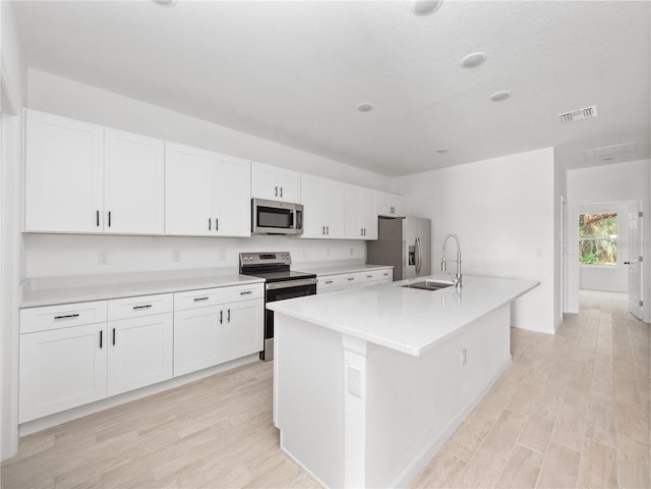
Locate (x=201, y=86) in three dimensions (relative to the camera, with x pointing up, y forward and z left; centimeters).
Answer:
(137, 257, 107)

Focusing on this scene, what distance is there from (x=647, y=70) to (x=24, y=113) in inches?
179

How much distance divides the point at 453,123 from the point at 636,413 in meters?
2.99

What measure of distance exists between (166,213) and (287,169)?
1633mm

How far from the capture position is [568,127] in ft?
11.2

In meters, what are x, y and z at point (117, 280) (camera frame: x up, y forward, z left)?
(-0.33, 2.72, 1.90)

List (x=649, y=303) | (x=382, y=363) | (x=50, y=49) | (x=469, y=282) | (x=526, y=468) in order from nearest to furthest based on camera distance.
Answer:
(x=382, y=363)
(x=526, y=468)
(x=50, y=49)
(x=469, y=282)
(x=649, y=303)

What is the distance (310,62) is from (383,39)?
1.84 ft

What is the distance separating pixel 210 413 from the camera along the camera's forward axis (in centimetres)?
224

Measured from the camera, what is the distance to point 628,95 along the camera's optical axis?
104 inches

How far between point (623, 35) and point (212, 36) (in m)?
2.62

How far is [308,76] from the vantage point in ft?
7.90

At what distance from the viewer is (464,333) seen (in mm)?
2156

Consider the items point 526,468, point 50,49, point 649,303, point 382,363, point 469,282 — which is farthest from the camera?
point 649,303

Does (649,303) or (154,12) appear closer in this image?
(154,12)

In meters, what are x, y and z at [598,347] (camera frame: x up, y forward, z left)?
(-1.26, 3.63, -3.33)

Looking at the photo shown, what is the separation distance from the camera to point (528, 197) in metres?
4.39

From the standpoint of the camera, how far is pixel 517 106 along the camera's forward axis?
2889mm

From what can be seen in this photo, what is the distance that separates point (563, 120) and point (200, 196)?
391cm

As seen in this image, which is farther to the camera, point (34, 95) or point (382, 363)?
point (34, 95)

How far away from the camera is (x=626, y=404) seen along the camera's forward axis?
7.75ft

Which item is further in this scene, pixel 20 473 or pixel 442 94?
pixel 442 94

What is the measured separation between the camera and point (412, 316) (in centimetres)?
159
